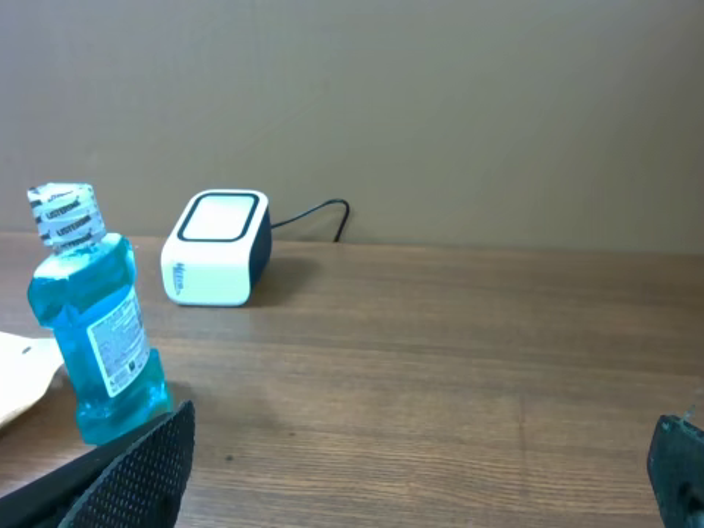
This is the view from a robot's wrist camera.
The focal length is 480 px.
1. Distance of the bottle from the gripper fingertips? Roughly is fine. Write numbers in words.
two hundred sixty-seven millimetres
2. how far do I still have to push forward to be even with the white barcode scanner
Roughly is fine. Write numbers in words.
three hundred sixty-four millimetres
3. Is the white barcode scanner on the gripper's right or left side?
left
